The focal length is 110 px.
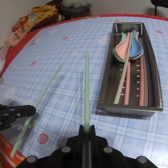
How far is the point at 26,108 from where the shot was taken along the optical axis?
0.565 feet

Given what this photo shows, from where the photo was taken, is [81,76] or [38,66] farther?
[38,66]

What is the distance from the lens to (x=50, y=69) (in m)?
0.323

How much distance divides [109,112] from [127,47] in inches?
6.30

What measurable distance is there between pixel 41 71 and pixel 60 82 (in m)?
0.102

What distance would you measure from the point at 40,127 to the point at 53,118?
36 mm

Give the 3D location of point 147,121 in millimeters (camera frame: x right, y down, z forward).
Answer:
(104, 59, 155)

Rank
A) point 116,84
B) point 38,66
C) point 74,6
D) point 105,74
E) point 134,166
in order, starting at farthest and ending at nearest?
point 74,6 → point 38,66 → point 116,84 → point 105,74 → point 134,166

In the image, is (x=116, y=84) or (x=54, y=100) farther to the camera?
(x=54, y=100)

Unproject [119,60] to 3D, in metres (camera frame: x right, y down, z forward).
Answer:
(0.076, -0.052, 0.227)

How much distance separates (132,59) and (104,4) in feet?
3.680

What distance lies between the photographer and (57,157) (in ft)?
0.207

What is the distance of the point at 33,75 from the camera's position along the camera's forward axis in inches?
13.40

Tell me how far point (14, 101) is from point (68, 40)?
0.284m

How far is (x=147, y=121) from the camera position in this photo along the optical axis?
15.5 cm

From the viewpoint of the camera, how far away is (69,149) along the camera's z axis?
0.073 metres

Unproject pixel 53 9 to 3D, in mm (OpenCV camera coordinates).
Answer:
(-285, -719, 861)

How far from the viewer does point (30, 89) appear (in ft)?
0.980

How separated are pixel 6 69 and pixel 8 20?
0.570m

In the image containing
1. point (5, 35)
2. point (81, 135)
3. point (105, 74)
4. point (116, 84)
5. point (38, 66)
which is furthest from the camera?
point (5, 35)

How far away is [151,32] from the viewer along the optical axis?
29.5 centimetres

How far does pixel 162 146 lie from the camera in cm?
12.1

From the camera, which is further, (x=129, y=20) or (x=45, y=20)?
(x=45, y=20)
